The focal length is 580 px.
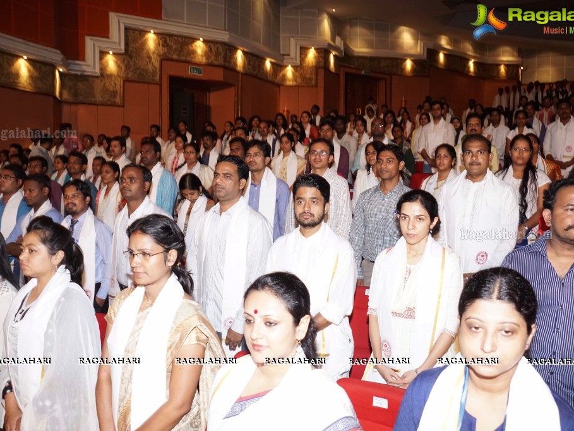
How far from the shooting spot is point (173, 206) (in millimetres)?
5966

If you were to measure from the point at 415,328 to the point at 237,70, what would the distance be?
39.9 feet

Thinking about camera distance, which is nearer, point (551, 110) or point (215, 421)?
point (215, 421)

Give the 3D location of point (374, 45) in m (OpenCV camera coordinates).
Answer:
(2.70, -5.25, 17.77)

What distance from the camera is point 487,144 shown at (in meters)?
4.04

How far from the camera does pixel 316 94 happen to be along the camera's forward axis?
15.8 metres

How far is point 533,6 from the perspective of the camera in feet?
55.0

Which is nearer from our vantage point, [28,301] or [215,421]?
[215,421]

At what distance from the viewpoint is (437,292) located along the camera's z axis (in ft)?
8.82

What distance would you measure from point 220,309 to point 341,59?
47.9ft

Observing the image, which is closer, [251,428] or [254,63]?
[251,428]

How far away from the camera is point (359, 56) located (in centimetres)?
1761

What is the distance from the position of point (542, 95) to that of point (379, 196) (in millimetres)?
14337

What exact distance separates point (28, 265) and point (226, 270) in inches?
45.3

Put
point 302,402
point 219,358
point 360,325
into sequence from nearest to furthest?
point 302,402 < point 219,358 < point 360,325

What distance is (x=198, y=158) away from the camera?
747 centimetres

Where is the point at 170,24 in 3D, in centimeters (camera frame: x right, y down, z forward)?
(-258, -423, 1284)

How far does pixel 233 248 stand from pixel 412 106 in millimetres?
16463

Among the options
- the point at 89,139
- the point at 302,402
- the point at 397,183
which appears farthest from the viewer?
the point at 89,139

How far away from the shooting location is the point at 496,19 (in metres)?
17.6

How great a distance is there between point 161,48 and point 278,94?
3.91m

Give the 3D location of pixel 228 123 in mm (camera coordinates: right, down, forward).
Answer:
(-1176, -1842, 11569)

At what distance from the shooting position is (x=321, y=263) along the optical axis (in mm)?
2930
